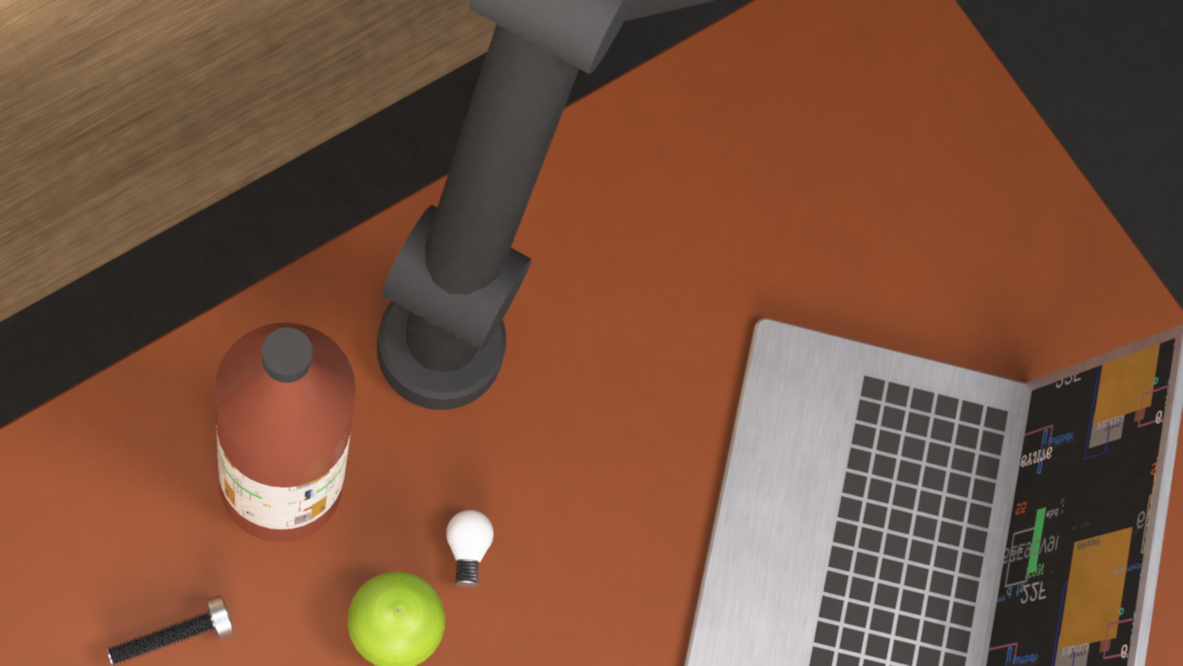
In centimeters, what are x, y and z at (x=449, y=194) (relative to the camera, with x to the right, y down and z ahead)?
(-8.9, -8.7, 158.5)

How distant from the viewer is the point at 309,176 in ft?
9.090

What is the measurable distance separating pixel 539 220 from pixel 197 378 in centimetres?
28.1

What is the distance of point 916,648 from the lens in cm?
181.7

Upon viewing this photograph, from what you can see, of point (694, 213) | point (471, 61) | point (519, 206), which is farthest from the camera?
point (471, 61)

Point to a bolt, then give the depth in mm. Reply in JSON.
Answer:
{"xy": [177, 632], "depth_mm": 1744}

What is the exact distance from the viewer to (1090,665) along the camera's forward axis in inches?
66.45

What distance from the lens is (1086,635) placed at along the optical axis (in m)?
1.705

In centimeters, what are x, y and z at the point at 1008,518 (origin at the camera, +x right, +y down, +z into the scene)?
(30.6, 13.6, 185.1)

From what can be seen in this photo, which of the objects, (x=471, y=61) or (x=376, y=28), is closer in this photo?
(x=376, y=28)

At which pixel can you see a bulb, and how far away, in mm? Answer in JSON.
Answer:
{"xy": [469, 544], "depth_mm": 1781}

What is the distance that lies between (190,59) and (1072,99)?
1.085 metres

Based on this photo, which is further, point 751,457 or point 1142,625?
point 751,457

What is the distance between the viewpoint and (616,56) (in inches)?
112.70

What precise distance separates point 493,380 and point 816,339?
0.245 meters

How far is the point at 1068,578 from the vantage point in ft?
5.737

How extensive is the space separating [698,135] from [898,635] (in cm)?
41.1

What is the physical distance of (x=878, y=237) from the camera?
1926 mm

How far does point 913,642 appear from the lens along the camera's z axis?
5.966ft
